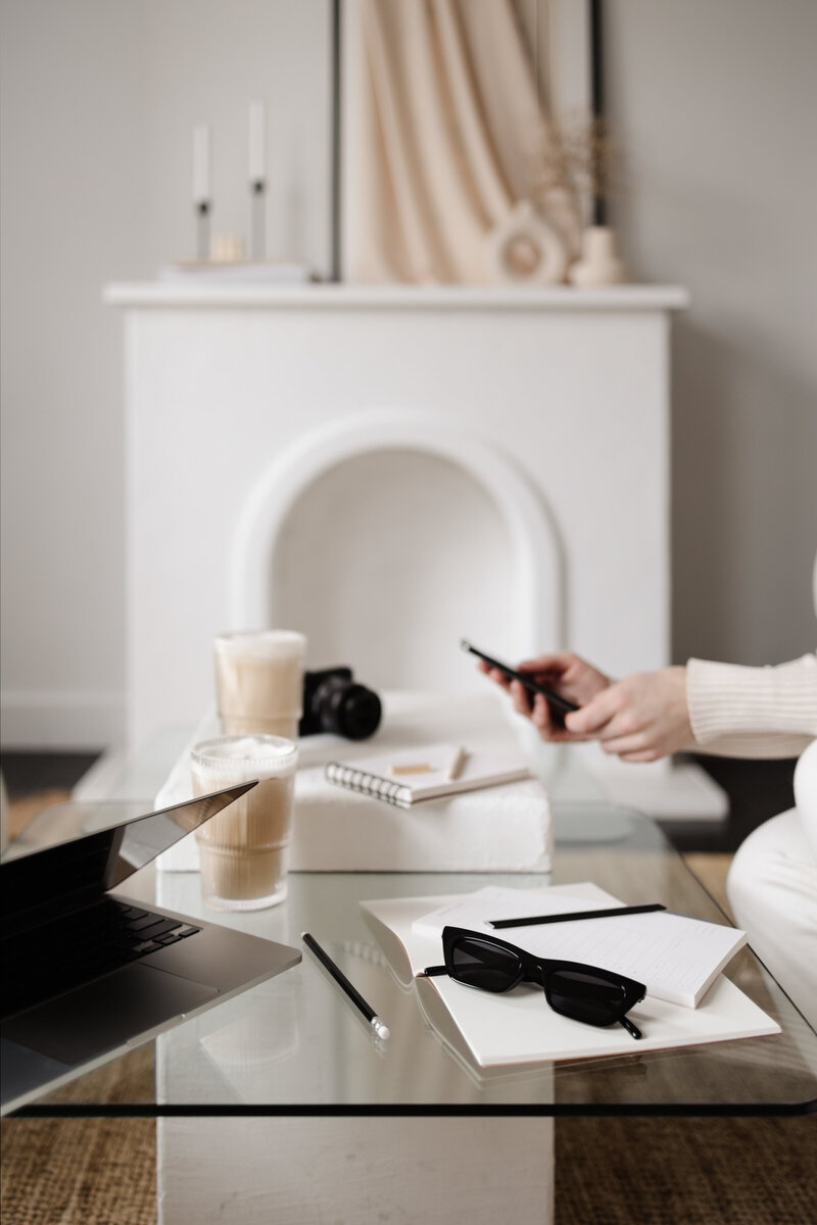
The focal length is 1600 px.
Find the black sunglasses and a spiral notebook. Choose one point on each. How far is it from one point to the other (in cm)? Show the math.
Black sunglasses: pixel (554, 976), depth ~ 106.2 cm
Spiral notebook: pixel (426, 774), depth ~ 145.2 cm
Offset in the image plane ~ 12.4 cm
Depth offset = 145.2 - 106.2 = 39.0 cm
Straight-line distance = sqrt(offset in the image plane**2 + depth offset**2) = sqrt(12.4**2 + 39.0**2) = 40.9 cm
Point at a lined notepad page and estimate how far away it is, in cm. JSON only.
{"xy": [606, 939], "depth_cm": 116.8}
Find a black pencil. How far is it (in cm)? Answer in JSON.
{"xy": [577, 915], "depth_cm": 121.1}
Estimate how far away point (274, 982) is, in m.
1.133
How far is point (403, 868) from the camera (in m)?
1.410
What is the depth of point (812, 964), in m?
1.396
